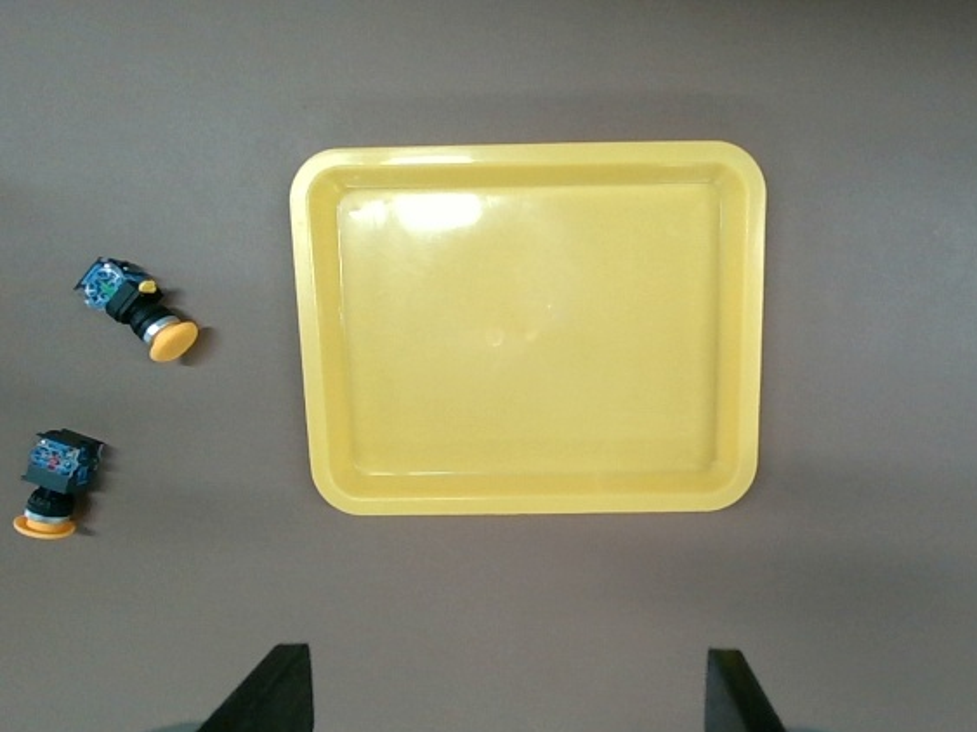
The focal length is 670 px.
how far is the orange-yellow cap seen at [176, 339] away from the gripper tips
[millimetres]
Answer:
442 millimeters, roughly.
Determine the axial distance between the fingertips and the yellow tray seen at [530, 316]. [millimetres]
Answer:
Roughly 358 millimeters.
Work out whether, in its camera frame, the gripper shifts up or down to point straight at the yellow tray.
Answer:
It's up.
